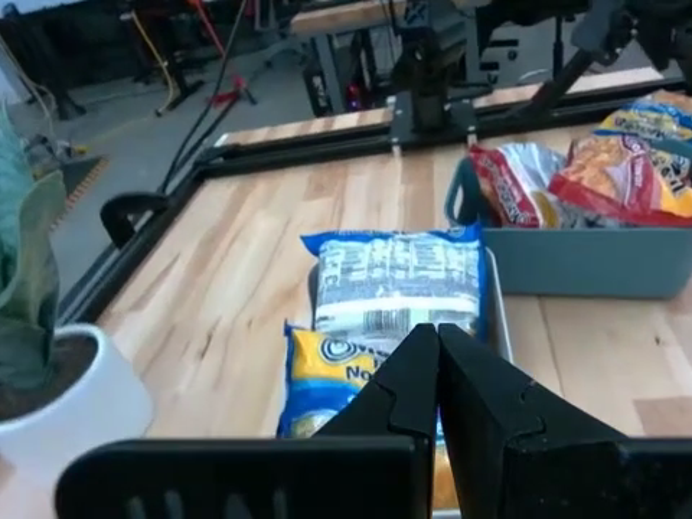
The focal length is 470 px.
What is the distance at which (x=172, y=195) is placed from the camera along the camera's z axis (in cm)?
69.9

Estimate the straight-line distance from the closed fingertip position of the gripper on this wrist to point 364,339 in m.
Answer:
0.192

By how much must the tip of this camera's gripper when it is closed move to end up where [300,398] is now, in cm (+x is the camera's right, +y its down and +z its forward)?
(-4.4, 5.5, 14.6)

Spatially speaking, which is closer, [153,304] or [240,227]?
[153,304]

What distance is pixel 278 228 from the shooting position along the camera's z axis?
0.592m

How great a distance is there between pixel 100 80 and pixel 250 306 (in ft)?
18.078

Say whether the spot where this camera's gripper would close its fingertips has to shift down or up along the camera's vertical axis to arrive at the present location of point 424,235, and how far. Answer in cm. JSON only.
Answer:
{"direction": "up", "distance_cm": 3.7}

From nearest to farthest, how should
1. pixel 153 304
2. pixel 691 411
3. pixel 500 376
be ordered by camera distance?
pixel 500 376 < pixel 691 411 < pixel 153 304

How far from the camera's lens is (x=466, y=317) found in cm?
28.5

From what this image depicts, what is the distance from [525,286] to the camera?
37.9 cm

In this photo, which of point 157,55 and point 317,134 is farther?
point 157,55

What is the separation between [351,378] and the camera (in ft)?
0.832

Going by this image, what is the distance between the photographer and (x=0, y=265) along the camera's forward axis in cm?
31.2

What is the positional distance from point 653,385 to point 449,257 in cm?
16.6

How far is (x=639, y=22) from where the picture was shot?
426mm

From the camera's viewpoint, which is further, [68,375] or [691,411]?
[68,375]

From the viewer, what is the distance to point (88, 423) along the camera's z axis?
33.6cm

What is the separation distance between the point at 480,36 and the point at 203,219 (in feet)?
6.123

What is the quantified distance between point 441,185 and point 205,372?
0.351 metres

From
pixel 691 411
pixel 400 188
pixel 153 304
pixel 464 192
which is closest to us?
pixel 691 411

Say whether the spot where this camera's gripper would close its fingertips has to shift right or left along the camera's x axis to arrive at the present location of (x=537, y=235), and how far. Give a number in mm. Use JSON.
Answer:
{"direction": "right", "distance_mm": 122}

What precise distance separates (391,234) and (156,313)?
0.983 feet

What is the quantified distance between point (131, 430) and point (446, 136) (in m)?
0.515

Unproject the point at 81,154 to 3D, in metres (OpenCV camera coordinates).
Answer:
(-2.052, -0.816, 3.839)

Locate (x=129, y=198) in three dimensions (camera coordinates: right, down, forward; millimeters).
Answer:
(-293, -83, 663)

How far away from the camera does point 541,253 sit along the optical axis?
0.346 m

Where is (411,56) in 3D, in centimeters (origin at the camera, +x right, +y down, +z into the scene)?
(8.7, -26.7, 60.9)
